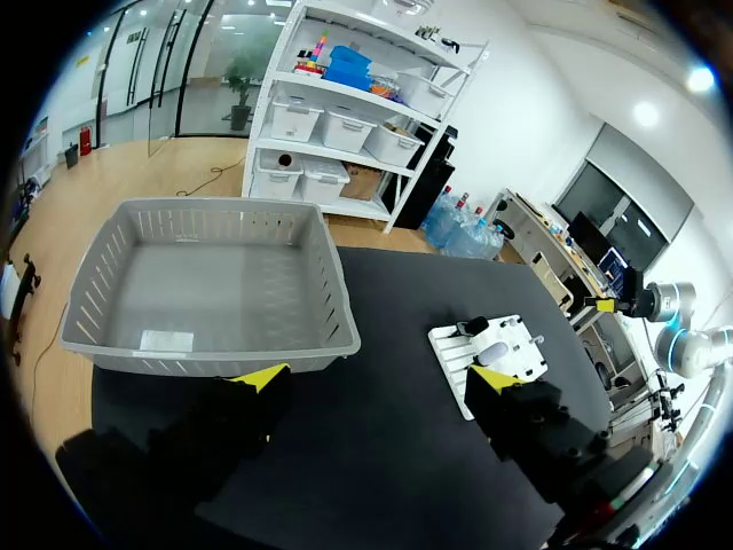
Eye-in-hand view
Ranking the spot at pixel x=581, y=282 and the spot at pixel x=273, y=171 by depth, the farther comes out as the spot at pixel x=581, y=282.
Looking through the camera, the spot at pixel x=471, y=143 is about 1.95 m away.
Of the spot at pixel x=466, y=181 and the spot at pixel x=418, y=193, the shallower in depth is the spot at pixel x=418, y=193.
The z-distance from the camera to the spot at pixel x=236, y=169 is 1.87 m.
